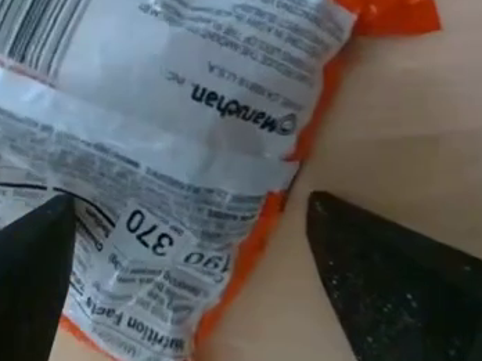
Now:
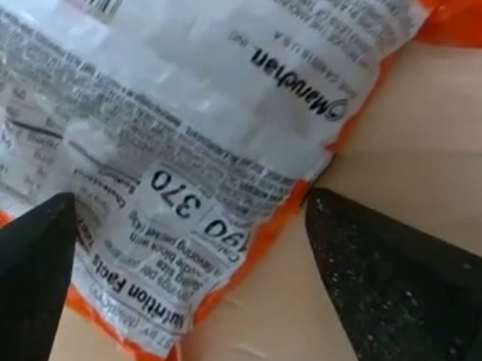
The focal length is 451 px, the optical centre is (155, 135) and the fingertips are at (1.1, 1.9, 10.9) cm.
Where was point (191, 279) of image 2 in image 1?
[181, 305]
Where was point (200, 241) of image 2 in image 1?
[183, 268]
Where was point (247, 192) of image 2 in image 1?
[216, 219]
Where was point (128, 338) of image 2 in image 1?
out of view
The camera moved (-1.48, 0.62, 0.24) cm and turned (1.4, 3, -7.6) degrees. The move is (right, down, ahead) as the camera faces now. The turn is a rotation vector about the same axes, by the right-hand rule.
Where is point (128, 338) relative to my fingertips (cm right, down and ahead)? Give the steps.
In image 1: out of view, so can't triangulate
Estimated depth ≈ 10.4 cm
Right of the camera = (x − centre x) × depth ÷ focal length = (128 − 155) × 10.4 ÷ 451 = -0.6 cm
Down from the camera = (y − centre y) × depth ÷ focal length = (338 − 135) × 10.4 ÷ 451 = 4.7 cm
From the fingertips = (right, down, depth) − fingertips = (-0.6, 4.7, 10.4) − (1.1, 1.9, 10.9) = (-1.7, 2.8, -0.5) cm
Is that point where the fingertips would close? no
